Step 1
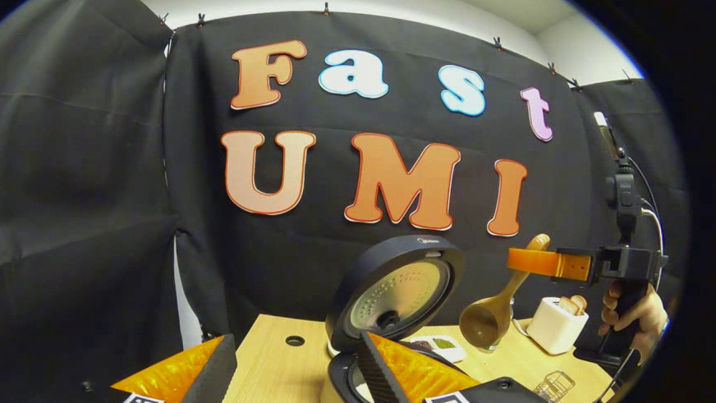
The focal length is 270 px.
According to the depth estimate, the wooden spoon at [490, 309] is 12.0 in from the camera.
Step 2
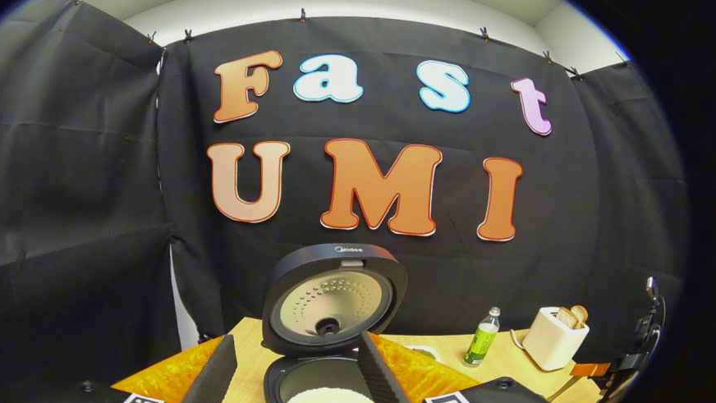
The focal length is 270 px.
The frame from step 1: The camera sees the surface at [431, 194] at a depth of 33.9 in.
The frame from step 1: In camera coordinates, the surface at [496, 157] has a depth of 34.7 in.
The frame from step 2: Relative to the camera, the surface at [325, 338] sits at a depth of 16.0 in.
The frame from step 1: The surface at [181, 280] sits 33.1 in from the camera.
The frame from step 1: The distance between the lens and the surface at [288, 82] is 32.2 in.
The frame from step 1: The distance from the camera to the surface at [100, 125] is 17.4 in.
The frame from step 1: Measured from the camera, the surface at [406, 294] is 16.6 in away.
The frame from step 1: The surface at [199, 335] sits 34.6 in from the camera.
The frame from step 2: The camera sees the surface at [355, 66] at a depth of 32.8 in.
